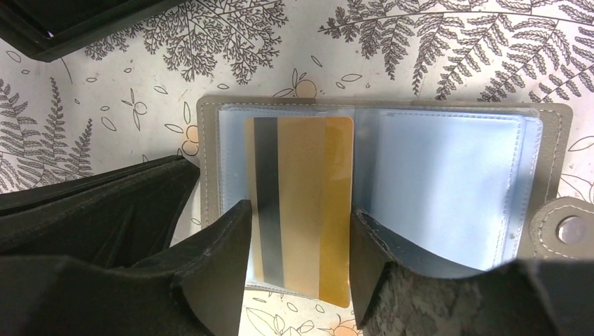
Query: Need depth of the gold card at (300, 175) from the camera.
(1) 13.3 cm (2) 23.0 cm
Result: 1
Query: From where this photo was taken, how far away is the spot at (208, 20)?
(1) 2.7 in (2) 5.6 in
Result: 2
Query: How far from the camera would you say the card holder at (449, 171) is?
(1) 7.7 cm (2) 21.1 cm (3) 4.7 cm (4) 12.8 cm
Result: 4
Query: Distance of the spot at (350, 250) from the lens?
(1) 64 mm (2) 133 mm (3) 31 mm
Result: 2
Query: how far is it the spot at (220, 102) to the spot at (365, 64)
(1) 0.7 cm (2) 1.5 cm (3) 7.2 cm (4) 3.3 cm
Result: 3
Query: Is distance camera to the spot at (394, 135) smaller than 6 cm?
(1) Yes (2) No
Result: 2
